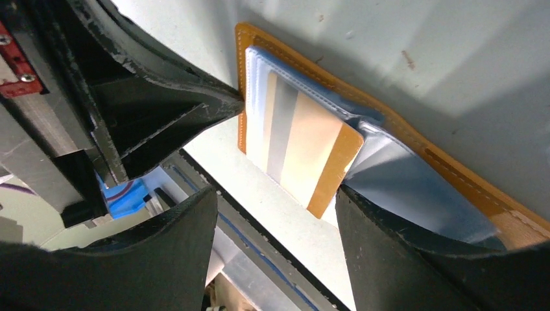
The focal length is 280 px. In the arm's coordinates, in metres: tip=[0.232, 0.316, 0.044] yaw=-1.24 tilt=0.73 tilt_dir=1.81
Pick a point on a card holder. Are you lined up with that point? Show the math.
Card holder: at (522, 226)
Where the gripper would land, going straight down: (299, 168)
Gap right in the image ≈ 0.092 m
Gap up in the image ≈ 0.032 m, after correcting for the viewing angle (in raw pixels, the point is below the landing spot)
Image right, in the arm's axes = (cos(yaw), sin(yaw)) = (cos(-1.24), sin(-1.24)) = (0.325, -0.946)
Image up, in the arm's axes = (-sin(yaw), cos(yaw)) = (0.946, 0.325)
Move = gap right × image right + gap up × image up = 0.092 × (0.325, -0.946) + 0.032 × (0.946, 0.325) = (0.060, -0.077) m
New position = tip + move = (0.232, 0.316) + (0.060, -0.077) = (0.292, 0.239) m
Length of the move = √(0.060² + (-0.077)²) = 0.098 m
Lined up (within 0.02 m)? 0.098 ≥ 0.02, so no
